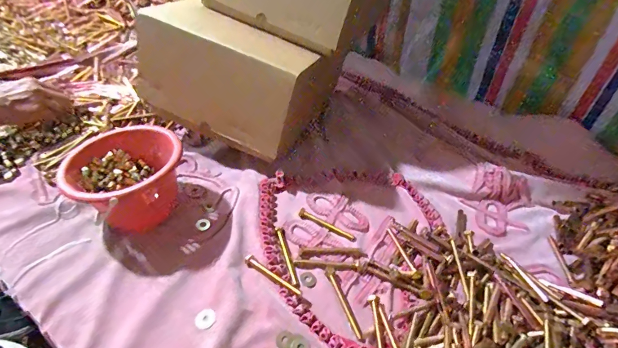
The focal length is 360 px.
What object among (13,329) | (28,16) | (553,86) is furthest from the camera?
(28,16)

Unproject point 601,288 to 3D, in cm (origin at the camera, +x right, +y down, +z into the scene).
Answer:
(45.4, 17.8, 55.4)

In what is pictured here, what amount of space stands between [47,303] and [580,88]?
1136 millimetres

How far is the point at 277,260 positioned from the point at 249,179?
191 mm

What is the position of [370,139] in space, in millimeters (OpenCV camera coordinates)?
(134, -75, 772)

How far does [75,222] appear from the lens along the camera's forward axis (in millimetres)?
593

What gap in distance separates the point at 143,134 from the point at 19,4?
2.969 feet

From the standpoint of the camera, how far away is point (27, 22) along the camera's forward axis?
3.524 ft

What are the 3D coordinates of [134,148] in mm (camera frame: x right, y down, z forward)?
(-309, -45, 633)

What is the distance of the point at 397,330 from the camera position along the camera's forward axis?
0.492 m

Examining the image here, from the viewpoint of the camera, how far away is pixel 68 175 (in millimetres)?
557

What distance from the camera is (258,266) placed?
1.802 feet

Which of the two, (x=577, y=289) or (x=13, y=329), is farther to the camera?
(x=13, y=329)

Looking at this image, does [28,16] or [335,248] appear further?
[28,16]

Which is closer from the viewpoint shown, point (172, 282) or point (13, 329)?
point (172, 282)

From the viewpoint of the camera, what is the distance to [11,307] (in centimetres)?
75.3

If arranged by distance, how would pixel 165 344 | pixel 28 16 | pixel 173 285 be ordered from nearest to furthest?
pixel 165 344 → pixel 173 285 → pixel 28 16

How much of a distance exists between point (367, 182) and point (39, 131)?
0.675 meters

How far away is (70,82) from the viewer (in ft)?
2.814

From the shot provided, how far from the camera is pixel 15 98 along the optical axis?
66.5 cm

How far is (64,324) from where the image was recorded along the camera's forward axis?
1.551ft

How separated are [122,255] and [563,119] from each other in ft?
3.356

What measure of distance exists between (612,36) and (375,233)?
69.6 cm
